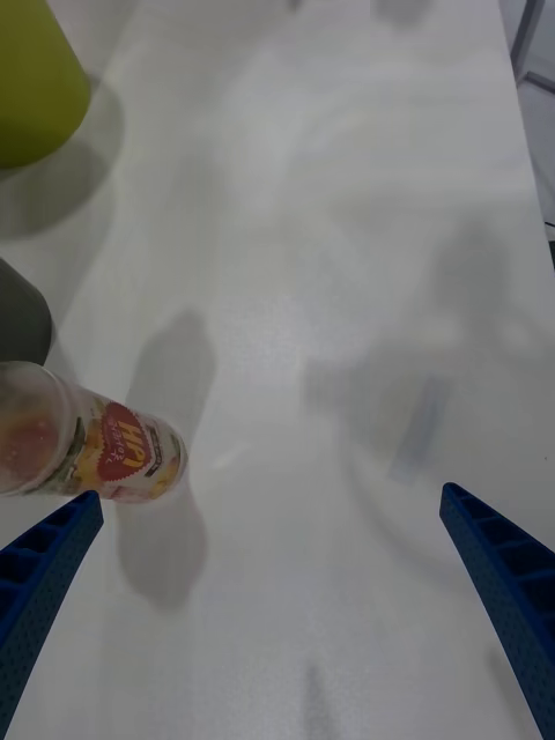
Please report the distance between the lens and the bottle at x=121, y=448. (in centimeters) Reply in plain English.
Answer: Somewhere near 26.8 cm.
Based on this photo, what's the distance between point x=268, y=266 and the bottle at x=121, y=448? (in centimeters) Reply in plain English.
Answer: ~20.1 cm
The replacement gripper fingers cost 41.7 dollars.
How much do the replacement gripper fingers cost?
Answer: The replacement gripper fingers cost 41.7 dollars.
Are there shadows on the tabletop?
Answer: Yes, several soft shadows fall across the tabletop.
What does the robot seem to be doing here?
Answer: It seems to be moving its open gripper over a table with a few objects on it, perhaps to pick one up.
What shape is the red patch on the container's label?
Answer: The red patch on the label is roughly heart-shaped.
Between point x=250, y=687 and the spot at x=32, y=81, what's closest to the camera? Reply in plain English.
Answer: Point x=250, y=687 is nearer.
